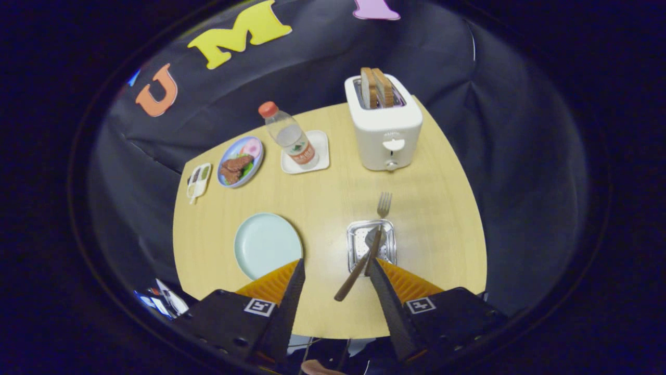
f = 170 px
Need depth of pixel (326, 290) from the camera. 30.7 cm
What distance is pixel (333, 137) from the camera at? 46.8 cm
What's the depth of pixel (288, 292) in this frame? 8.4 cm
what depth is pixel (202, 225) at 45.7 cm
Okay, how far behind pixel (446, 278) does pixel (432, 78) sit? 21.4 cm
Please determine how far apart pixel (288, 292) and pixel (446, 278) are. 34.6 cm
